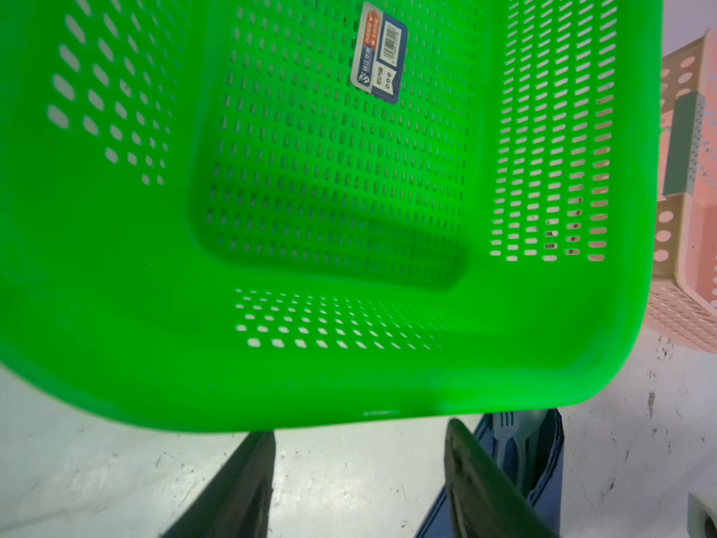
Q: Is pixel (500, 105) set back farther from the camera than pixel (711, 446)? Return a boolean.
A: False
Q: How far is pixel (4, 512) away from pixel (318, 114)?
A: ~230 mm.
Q: Which lies at a shorter distance from the camera: pixel (540, 80) or pixel (603, 95)?
A: Pixel (603, 95).
Q: What's the distance from my viewpoint to pixel (318, 114)?
A: ~184 mm.
Q: Please determine how far apart pixel (603, 95) and pixel (540, 80) are.
A: ~43 mm.
Q: From pixel (711, 446), how far is pixel (500, 105)?
A: ~556 mm.
Q: I'd like the distance from the camera to pixel (4, 512).
A: ~132 mm.
